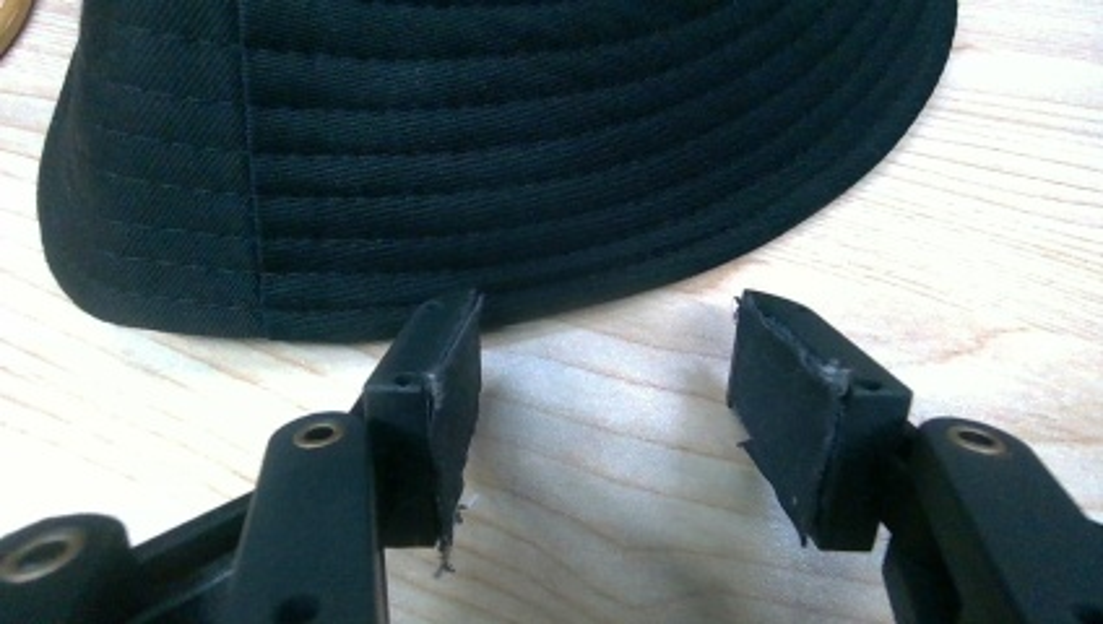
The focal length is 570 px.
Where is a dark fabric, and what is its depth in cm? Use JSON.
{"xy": [326, 159], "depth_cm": 9.9}
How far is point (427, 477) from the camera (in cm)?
7.0
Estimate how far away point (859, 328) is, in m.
0.116
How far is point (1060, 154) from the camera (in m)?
0.141
